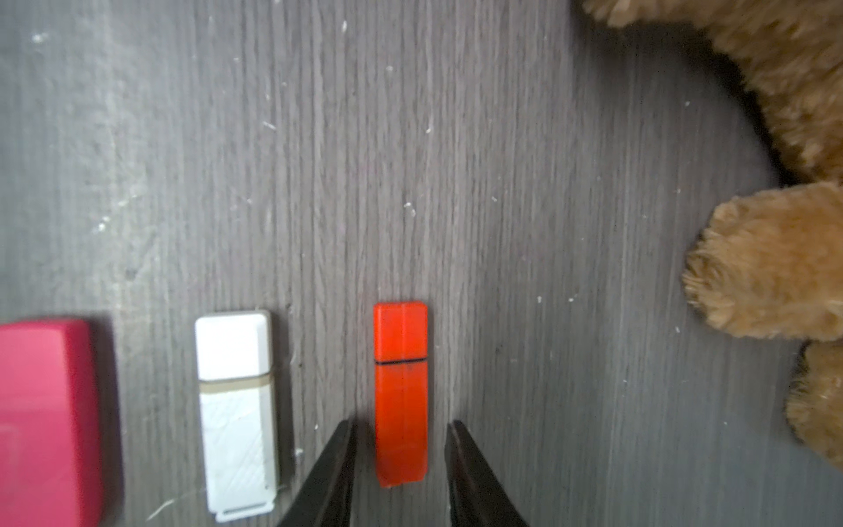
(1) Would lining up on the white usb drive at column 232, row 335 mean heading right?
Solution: No
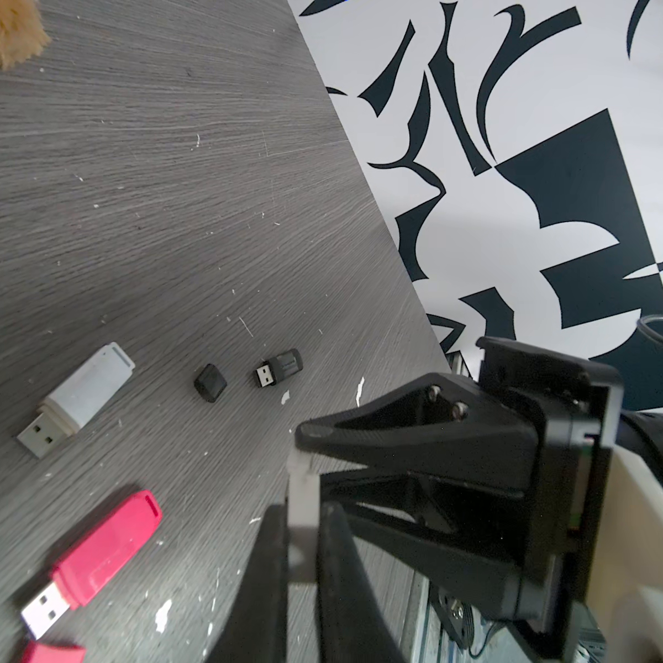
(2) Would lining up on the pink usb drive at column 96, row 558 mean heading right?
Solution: No
